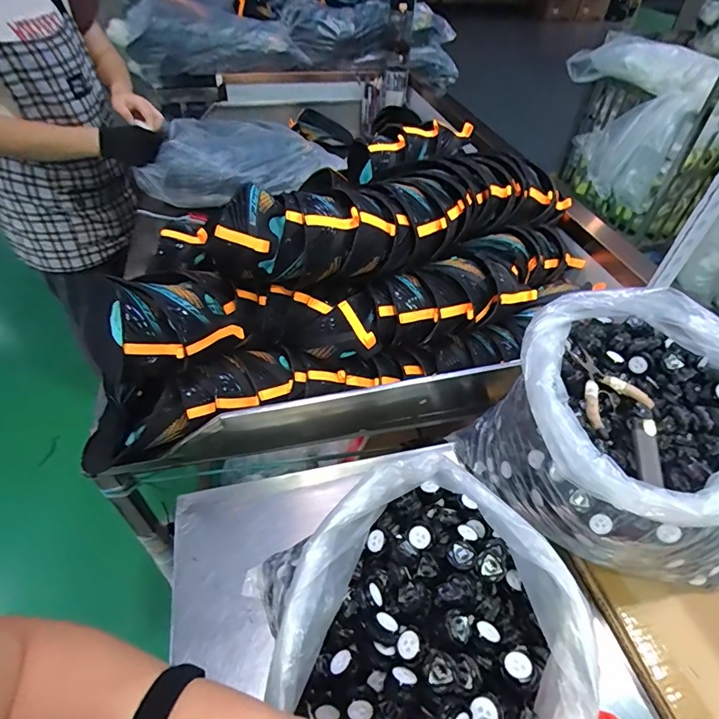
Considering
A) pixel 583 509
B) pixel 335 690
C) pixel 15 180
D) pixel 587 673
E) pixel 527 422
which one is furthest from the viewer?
pixel 15 180

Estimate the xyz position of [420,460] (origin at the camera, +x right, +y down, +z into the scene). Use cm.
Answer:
(5.9, 9.9, 44.2)

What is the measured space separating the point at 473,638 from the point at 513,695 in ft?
0.149

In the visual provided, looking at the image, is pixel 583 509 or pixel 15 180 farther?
pixel 15 180

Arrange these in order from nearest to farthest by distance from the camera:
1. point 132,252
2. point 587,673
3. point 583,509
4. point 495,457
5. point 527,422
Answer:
1. point 587,673
2. point 583,509
3. point 527,422
4. point 495,457
5. point 132,252

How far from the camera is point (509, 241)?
2.312 feet

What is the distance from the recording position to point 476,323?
0.644 metres

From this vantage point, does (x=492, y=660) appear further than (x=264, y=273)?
No

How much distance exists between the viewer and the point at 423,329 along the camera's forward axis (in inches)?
24.62

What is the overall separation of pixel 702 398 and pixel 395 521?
1.204ft

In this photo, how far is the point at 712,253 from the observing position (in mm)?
2065

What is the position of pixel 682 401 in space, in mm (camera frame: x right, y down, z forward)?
(364, 47, 508)

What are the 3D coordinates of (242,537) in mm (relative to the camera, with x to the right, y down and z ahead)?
(-150, 229, 580)

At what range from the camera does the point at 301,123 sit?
1485mm

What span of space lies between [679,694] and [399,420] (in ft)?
1.434

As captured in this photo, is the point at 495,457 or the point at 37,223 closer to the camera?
the point at 495,457

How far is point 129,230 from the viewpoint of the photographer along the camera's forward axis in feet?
3.598

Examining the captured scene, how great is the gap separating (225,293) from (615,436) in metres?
0.528

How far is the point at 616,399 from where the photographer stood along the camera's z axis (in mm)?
518

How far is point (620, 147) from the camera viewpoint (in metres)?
2.198

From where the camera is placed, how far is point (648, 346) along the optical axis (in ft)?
1.801

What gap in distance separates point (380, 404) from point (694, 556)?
15.28 inches

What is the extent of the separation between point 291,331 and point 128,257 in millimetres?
708
